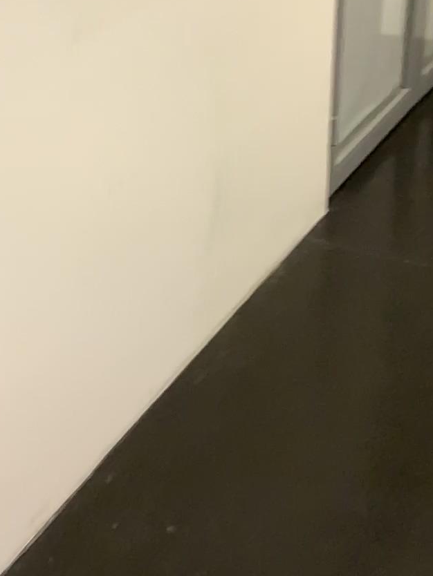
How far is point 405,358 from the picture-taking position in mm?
2811

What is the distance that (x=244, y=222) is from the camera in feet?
9.77

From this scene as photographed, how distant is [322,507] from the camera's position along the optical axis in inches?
92.0

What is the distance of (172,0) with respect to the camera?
2.30 m

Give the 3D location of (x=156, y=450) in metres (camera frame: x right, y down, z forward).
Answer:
(-0.13, 0.35, 2.48)

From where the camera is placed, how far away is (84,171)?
2123mm

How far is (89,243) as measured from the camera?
221 cm

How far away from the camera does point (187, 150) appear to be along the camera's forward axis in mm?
2543

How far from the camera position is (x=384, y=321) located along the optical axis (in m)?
2.95

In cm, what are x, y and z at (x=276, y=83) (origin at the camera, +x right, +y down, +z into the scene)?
(16, -55, 296)

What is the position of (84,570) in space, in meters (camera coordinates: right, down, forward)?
(-0.25, 0.53, 2.17)

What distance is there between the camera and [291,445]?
2.51 metres
